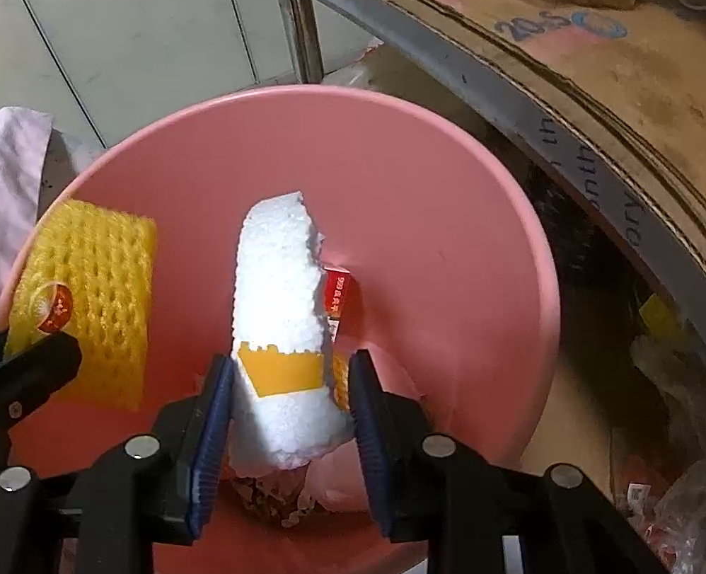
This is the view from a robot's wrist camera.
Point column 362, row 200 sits 23.7 centimeters from the camera.
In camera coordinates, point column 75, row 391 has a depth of 12.9 centimeters.
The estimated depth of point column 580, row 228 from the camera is 48.4 centimeters.
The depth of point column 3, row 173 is 21.1 centimeters.
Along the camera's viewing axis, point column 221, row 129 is 21.2 centimeters out.
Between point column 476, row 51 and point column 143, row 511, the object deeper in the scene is point column 476, row 51.
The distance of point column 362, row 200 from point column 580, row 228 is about 37.2 centimeters.
